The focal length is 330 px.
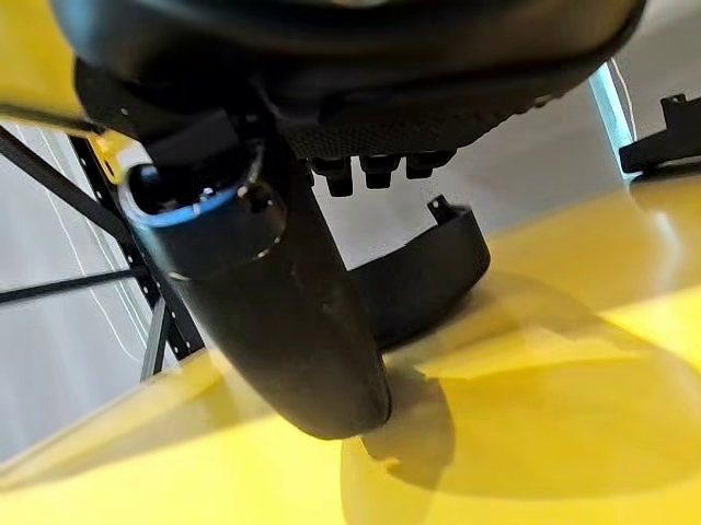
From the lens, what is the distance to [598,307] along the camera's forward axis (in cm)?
11.6

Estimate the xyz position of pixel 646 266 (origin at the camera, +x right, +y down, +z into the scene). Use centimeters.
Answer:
(11.8, -0.2, 13.0)

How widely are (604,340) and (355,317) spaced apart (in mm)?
85

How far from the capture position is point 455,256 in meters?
0.155

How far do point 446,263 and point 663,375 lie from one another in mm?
84

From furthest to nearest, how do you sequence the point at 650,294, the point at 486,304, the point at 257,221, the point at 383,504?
the point at 486,304 > the point at 650,294 > the point at 383,504 > the point at 257,221

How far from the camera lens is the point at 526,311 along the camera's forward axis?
13.5cm

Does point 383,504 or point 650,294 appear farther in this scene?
point 650,294

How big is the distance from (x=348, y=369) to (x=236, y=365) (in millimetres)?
24

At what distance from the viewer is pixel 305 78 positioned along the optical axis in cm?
4.9

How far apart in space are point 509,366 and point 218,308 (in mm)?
90

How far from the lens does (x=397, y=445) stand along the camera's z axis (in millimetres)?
89

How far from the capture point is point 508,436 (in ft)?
0.278

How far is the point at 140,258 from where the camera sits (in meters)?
0.631

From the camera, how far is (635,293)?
114 millimetres

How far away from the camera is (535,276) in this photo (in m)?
0.168

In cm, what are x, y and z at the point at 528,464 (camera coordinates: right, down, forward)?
(4.2, 4.5, 7.7)

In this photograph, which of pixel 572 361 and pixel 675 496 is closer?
pixel 675 496

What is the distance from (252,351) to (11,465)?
42.6 centimetres

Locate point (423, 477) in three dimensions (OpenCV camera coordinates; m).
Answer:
(0.019, 0.052, 0.084)

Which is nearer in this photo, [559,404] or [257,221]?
[257,221]

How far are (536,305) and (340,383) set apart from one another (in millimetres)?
101

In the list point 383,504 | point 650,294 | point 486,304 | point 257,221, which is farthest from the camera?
point 486,304
